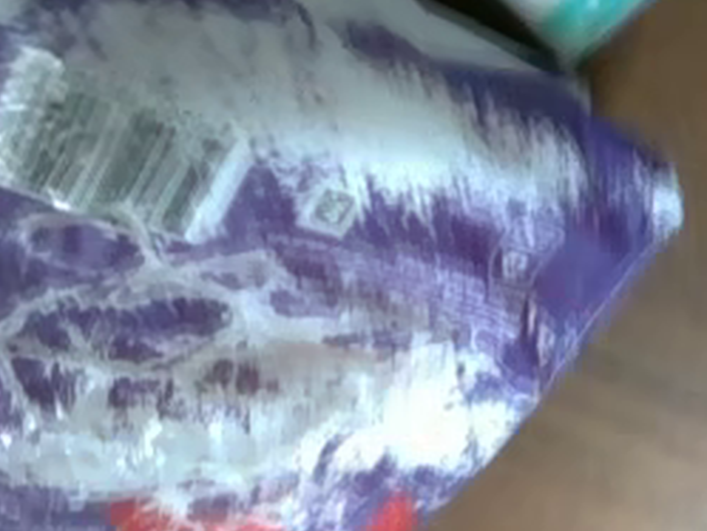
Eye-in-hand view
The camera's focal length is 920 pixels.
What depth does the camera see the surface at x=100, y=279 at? 12.1 centimeters
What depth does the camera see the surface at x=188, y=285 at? 12.6 centimeters
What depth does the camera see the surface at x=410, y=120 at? 12.8 centimeters
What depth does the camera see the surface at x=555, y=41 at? 15.6 centimeters
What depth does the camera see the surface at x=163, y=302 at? 12.7 centimeters
